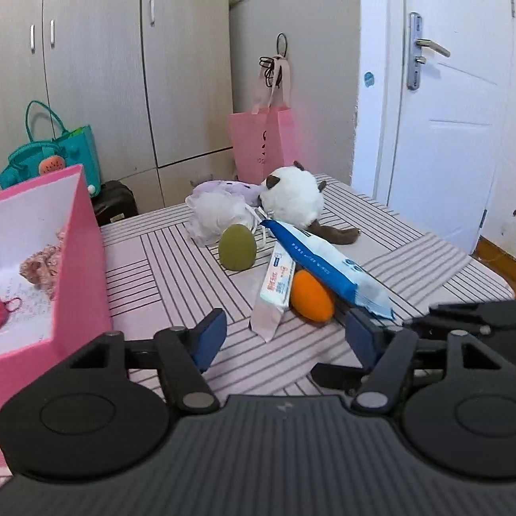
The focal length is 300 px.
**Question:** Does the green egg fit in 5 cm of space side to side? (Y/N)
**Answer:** Y

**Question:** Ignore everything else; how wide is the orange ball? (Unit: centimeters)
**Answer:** around 4.3 cm

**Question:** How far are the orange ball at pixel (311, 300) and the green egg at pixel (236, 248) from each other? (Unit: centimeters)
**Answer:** around 10.0 cm

